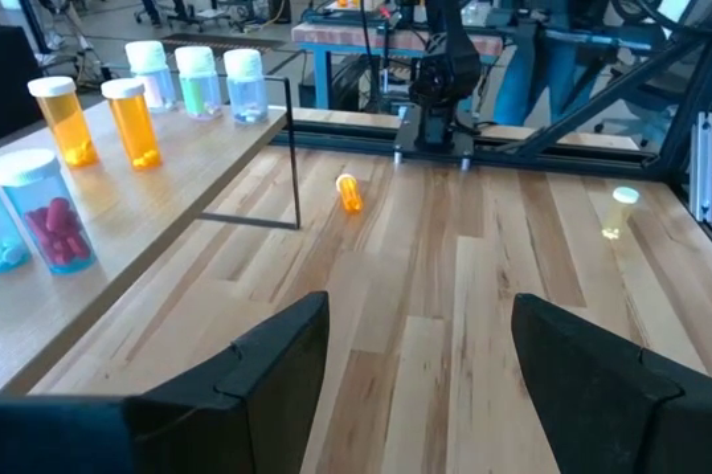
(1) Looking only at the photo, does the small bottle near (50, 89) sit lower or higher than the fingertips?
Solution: higher
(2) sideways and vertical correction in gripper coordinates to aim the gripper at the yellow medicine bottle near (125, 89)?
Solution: left by 199 millimetres, up by 52 millimetres
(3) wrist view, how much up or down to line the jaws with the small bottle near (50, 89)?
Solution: up by 53 millimetres
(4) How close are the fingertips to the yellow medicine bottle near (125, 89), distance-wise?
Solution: 303 millimetres
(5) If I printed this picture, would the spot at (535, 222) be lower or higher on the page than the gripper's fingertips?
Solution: higher
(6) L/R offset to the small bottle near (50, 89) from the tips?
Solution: left by 250 millimetres
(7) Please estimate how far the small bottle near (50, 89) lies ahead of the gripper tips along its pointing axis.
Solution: 220 millimetres
